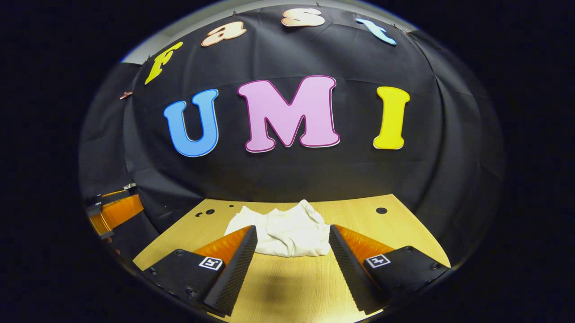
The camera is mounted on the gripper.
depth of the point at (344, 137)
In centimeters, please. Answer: 51.8 centimeters
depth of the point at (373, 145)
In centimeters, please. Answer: 51.6 centimeters
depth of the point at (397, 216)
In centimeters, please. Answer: 43.1 centimeters
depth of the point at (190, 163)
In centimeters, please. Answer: 60.8 centimeters
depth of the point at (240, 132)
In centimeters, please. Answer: 52.4 centimeters
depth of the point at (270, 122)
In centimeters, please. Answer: 50.2 centimeters
